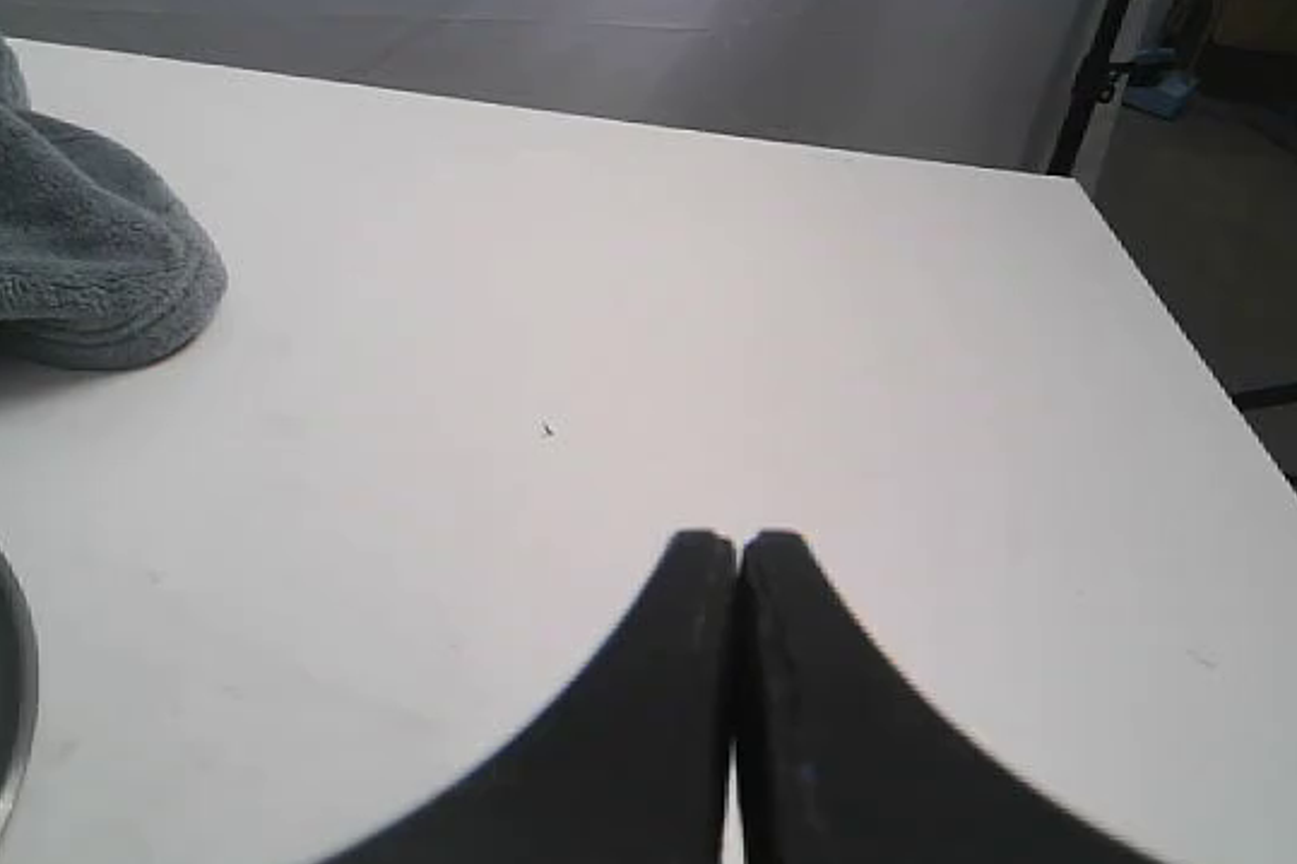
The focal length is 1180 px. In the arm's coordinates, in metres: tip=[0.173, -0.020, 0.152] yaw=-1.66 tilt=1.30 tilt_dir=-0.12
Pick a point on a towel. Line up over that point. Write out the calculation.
Towel: pixel (61, 249)
Going straight down, the gripper lands: below the image
Gap right in the image ≈ -0.203 m
Gap up in the image ≈ 0.269 m
Image right, in the arm's axes = (cos(yaw), sin(yaw)) = (cos(-1.66), sin(-1.66)) = (-0.089, -0.996)
Image up, in the arm's axes = (-sin(yaw), cos(yaw)) = (0.996, -0.089)
Move = gap right × image right + gap up × image up = -0.203 × (-0.089, -0.996) + 0.269 × (0.996, -0.089) = (0.286, 0.178) m
Goal = tip + move = (0.173, -0.020) + (0.286, 0.178) = (0.459, 0.158) m
Distance to move = √(0.286² + 0.178²) = 0.337 m
Lined up to begin with (within 0.02 m)? 0.337 ≥ 0.02, so no
